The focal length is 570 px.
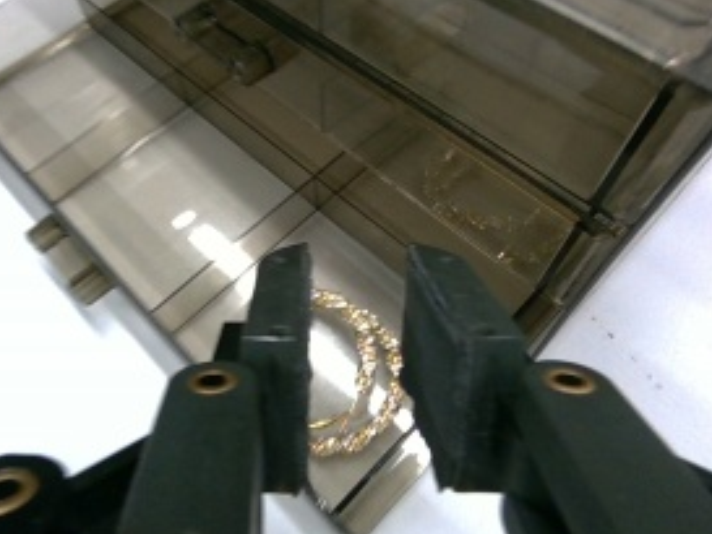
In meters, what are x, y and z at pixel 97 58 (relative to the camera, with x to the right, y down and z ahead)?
(-0.111, -0.090, 0.233)

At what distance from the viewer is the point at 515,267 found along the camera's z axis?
13.6 cm

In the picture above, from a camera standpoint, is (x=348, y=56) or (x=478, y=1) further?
(x=348, y=56)

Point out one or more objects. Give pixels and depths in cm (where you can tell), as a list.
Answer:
- drawer (149, 204): 19.4 cm
- gold bracelets (358, 379)

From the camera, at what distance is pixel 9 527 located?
0.163ft

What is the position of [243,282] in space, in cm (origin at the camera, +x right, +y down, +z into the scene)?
(-3.6, 0.5, 17.9)

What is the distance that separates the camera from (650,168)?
3.68 inches

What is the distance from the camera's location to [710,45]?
0.273 feet

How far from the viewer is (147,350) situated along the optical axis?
6.64 inches

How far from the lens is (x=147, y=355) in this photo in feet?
0.551

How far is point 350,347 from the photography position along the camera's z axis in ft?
0.554

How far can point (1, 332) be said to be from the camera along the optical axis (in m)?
0.170

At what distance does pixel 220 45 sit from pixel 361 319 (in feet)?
0.296

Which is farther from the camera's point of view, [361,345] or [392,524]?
[361,345]

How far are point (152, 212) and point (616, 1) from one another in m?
0.153

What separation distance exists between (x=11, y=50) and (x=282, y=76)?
14.3 cm

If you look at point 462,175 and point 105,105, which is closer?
point 462,175

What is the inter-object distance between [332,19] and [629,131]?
70 millimetres
